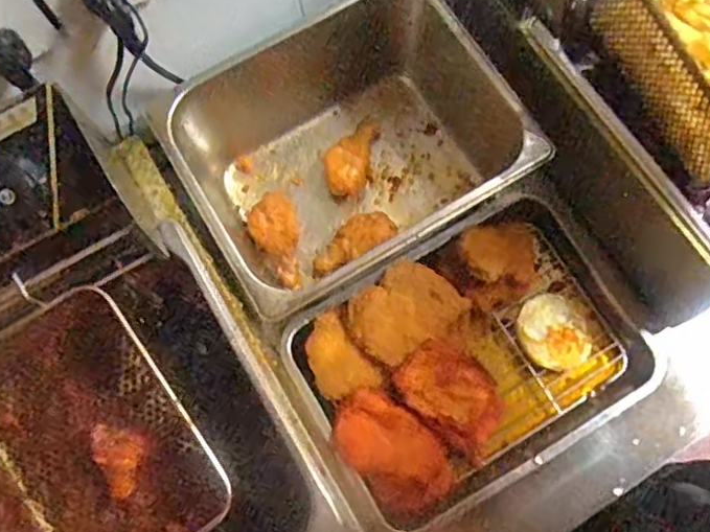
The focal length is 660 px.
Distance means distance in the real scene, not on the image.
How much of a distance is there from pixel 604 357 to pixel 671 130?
248mm

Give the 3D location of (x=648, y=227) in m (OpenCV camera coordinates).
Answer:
(0.308, -0.041, 0.683)

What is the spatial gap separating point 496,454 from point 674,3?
46.8cm

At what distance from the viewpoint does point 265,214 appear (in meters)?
0.729

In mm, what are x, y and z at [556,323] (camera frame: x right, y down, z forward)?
(215, 61, 694)

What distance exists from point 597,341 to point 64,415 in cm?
53.5

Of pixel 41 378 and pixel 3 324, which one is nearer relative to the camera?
pixel 3 324

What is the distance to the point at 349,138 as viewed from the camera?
2.515 feet

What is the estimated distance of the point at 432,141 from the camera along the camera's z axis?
2.604ft

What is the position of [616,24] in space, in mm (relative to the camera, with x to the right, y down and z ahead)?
(236, -218, 589)

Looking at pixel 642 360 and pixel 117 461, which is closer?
pixel 117 461

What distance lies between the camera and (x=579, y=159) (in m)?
0.679

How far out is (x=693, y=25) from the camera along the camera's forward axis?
2.005 feet

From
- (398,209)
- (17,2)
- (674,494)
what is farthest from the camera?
(398,209)

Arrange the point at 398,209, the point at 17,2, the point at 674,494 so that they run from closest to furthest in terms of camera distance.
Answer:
1. the point at 17,2
2. the point at 674,494
3. the point at 398,209

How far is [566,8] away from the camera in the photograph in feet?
2.036

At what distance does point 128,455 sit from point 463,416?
1.045 feet

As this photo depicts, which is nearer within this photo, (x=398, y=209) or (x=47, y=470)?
(x=47, y=470)

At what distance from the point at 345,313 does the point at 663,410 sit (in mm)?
352

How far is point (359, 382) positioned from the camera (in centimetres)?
65.7

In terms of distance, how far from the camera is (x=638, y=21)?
562mm

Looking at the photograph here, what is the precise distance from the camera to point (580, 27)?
2.072 ft

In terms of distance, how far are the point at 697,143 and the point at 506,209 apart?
20.2 centimetres
